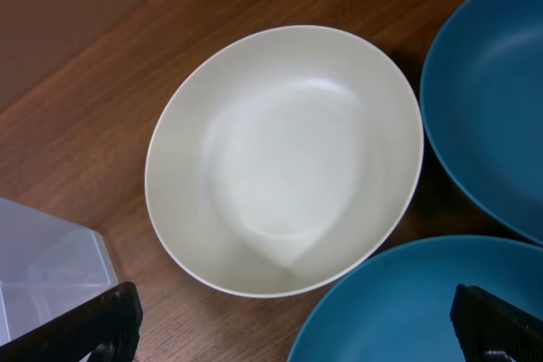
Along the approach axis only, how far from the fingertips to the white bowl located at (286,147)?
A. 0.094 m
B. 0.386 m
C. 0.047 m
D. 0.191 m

D. 0.191 m

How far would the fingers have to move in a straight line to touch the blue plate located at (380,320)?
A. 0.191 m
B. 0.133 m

B. 0.133 m

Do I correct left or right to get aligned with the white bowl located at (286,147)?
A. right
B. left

B. left

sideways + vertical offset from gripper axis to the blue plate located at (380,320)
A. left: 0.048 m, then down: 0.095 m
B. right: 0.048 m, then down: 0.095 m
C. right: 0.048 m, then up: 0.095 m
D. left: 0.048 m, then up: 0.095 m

B. right: 0.048 m, then down: 0.095 m

